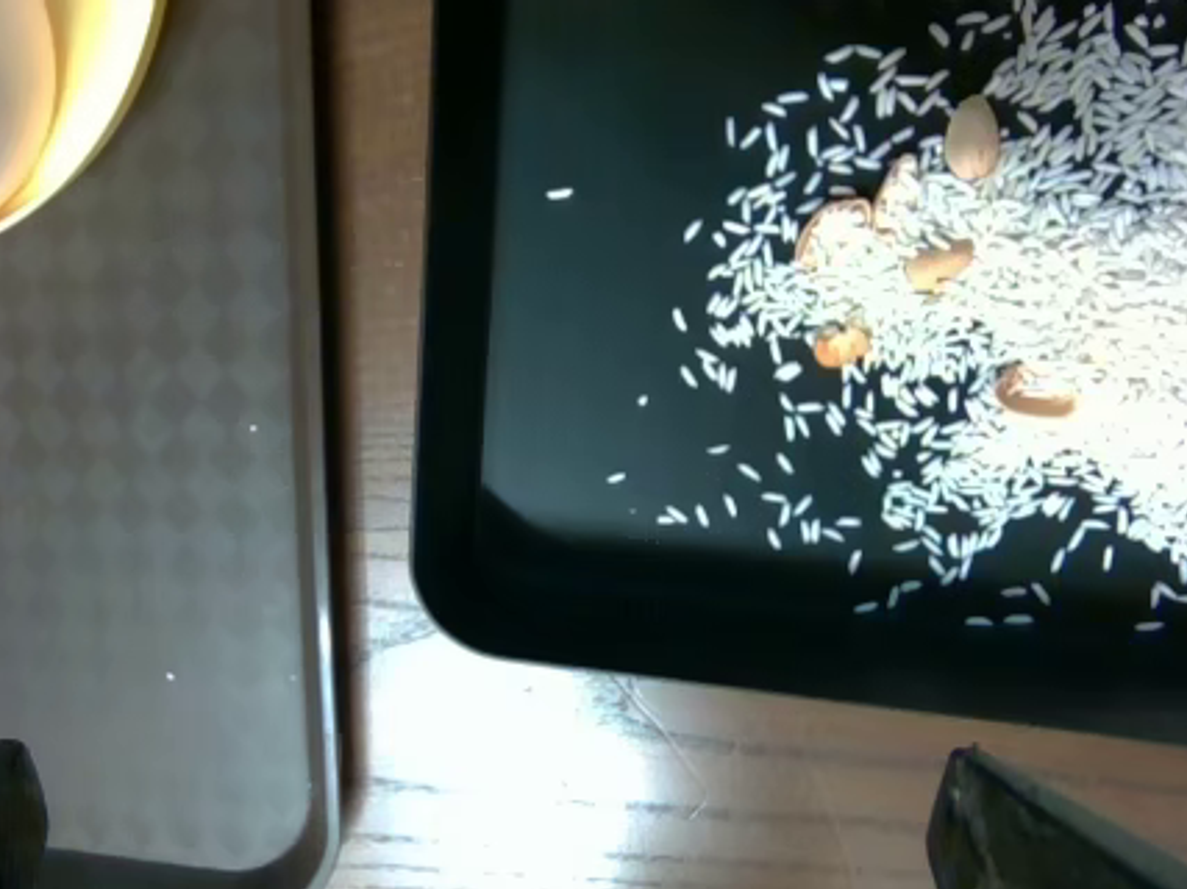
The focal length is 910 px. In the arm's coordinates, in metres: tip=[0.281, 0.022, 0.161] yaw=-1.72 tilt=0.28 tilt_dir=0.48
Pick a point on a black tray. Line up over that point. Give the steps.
Black tray: at (540, 418)
Going straight down, the gripper lands at: (576, 499)
Error right in the picture ≈ -0.011 m
Error up in the picture ≈ 0.024 m
Picture right, in the arm's axes = (cos(yaw), sin(yaw)) = (cos(-1.72), sin(-1.72)) = (-0.149, -0.989)
Picture up, in the arm's axes = (-sin(yaw), cos(yaw)) = (0.989, -0.149)
Move = error right × picture right + error up × picture up = -0.011 × (-0.149, -0.989) + 0.024 × (0.989, -0.149) = (0.025, 0.007) m
Target = tip + move = (0.281, 0.022) + (0.025, 0.007) = (0.306, 0.029) m
Length of the move = √(0.025² + 0.007²) = 0.026 m
Lined up before moving (within 0.02 m)? 0.026 ≥ 0.02, so no
